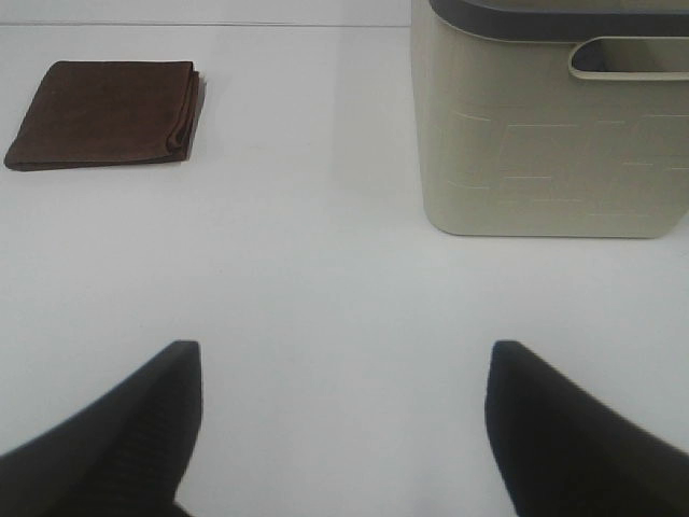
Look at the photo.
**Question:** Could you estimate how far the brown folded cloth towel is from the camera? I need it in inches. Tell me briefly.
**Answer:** The range from the camera to the brown folded cloth towel is 21.8 inches.

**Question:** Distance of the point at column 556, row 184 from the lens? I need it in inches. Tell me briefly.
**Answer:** From the lens, the point at column 556, row 184 is about 15.6 inches away.

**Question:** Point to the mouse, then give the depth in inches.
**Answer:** I can't see the mouse here.

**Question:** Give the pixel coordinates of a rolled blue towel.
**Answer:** I don't see the rolled blue towel anywhere in the frame.

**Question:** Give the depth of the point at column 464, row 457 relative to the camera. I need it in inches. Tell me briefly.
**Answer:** Along the camera's viewing axis, the point at column 464, row 457 is 13.5 inches out.

